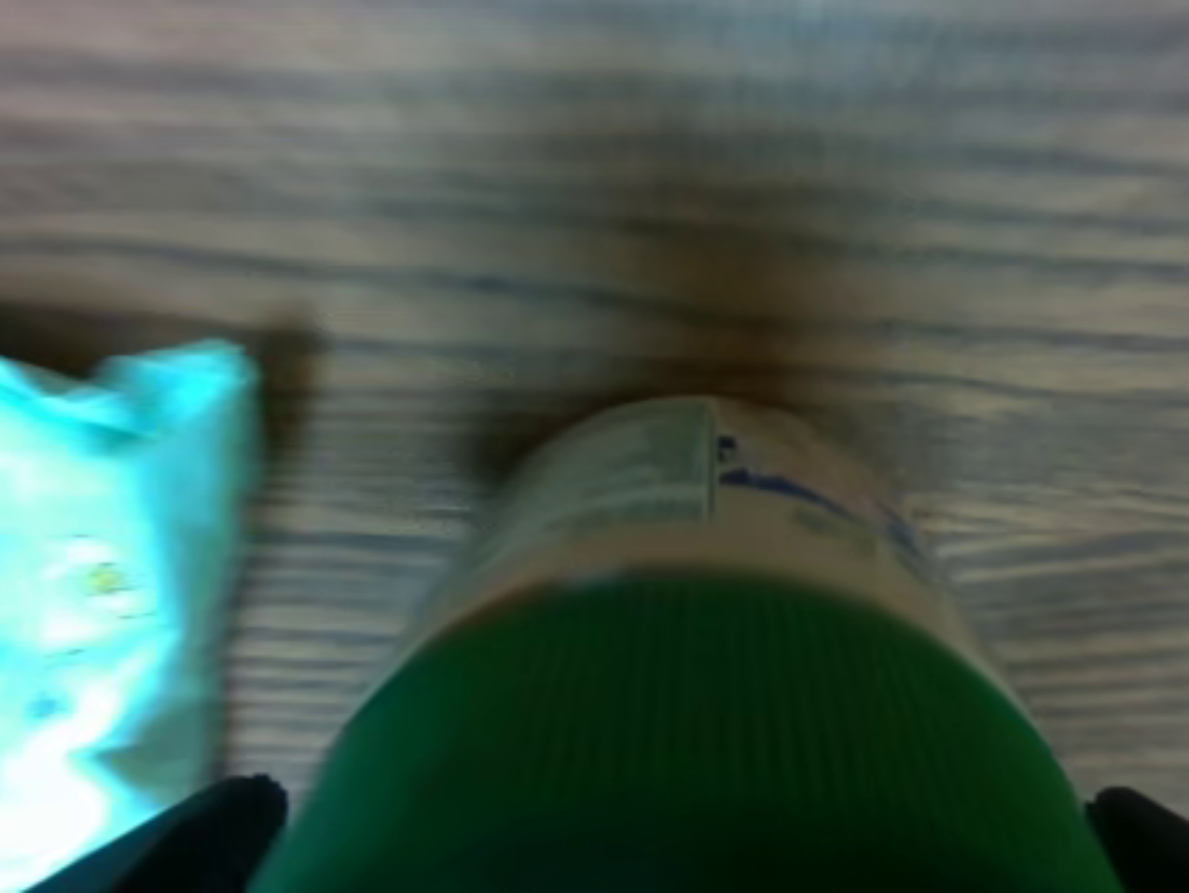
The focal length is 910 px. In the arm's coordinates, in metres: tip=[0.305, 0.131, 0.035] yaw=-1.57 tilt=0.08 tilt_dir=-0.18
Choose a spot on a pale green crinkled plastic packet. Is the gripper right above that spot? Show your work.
Pale green crinkled plastic packet: at (26, 496)
Where the gripper would land: (682, 631)
Gap right in the picture ≈ -0.073 m
Gap up in the picture ≈ 0.031 m
Picture right, in the arm's axes = (cos(yaw), sin(yaw)) = (cos(-1.57), sin(-1.57)) = (0.001, -1.000)
Picture up, in the arm's axes = (-sin(yaw), cos(yaw)) = (1.000, 0.001)
Move = gap right · picture right + gap up · picture up = -0.073 · (0.001, -1.000) + 0.031 · (1.000, 0.001) = (0.031, 0.073) m
Target = tip + move = (0.305, 0.131) + (0.031, 0.073) = (0.336, 0.204) m
Length of the move = √(0.031² + 0.073²) = 0.079 m
Lined up (within 0.02 m)? 0.079 ≥ 0.02, so no
